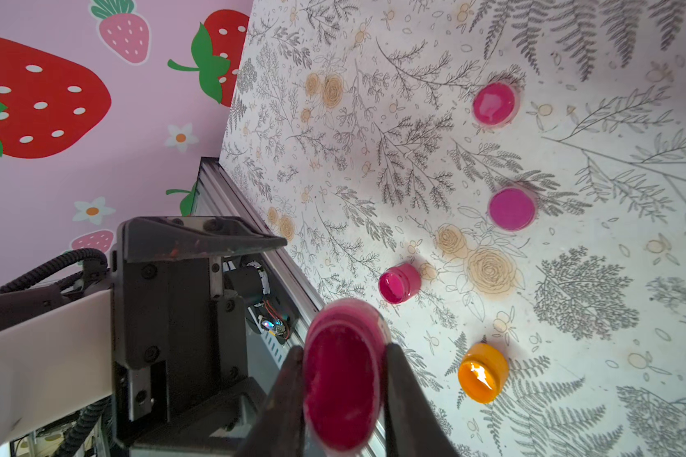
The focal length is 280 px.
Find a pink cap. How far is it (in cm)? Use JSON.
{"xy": [510, 208], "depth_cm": 21.7}
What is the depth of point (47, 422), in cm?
11.2
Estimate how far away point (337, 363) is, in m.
0.082
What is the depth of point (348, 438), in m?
0.074
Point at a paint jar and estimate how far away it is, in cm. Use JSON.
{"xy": [344, 369], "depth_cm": 8.2}
